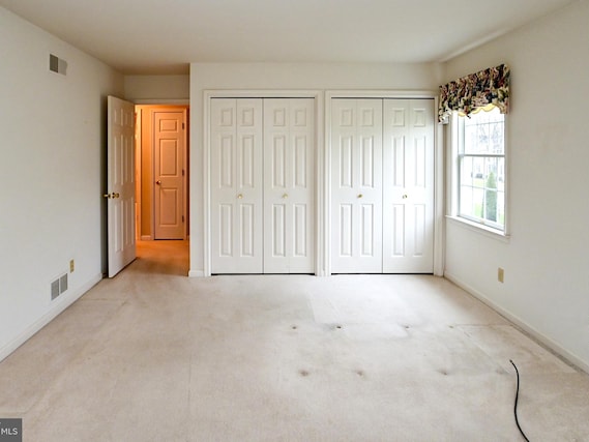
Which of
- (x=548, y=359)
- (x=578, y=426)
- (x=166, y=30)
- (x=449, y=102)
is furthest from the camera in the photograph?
(x=449, y=102)

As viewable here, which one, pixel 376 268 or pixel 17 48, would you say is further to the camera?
pixel 376 268

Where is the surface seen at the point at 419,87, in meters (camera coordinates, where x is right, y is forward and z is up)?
(1.36, 5.13, 1.45)

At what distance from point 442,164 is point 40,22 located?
4.01 metres

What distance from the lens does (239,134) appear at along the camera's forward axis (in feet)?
16.8

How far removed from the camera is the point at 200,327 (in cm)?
359

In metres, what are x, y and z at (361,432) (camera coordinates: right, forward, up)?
(0.31, 2.19, -0.99)

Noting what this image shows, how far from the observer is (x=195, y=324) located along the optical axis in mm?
3661

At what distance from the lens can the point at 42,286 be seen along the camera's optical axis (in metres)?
3.59

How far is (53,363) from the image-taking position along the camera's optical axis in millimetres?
2904

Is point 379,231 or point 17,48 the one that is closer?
point 17,48

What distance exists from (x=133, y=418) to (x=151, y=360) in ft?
2.31

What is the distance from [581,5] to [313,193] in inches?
115

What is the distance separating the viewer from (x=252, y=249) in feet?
17.2

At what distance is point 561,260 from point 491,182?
47.5 inches

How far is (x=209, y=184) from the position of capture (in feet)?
16.7

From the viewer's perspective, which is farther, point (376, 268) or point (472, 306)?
point (376, 268)

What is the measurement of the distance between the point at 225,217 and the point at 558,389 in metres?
3.51

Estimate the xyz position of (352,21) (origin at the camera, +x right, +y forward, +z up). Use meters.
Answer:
(0.43, 3.51, 1.49)

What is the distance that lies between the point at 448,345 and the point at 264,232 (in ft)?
8.25

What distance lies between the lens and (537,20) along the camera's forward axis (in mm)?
3398

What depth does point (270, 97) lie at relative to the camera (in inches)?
201

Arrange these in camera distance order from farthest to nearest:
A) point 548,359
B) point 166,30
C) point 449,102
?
point 449,102
point 166,30
point 548,359
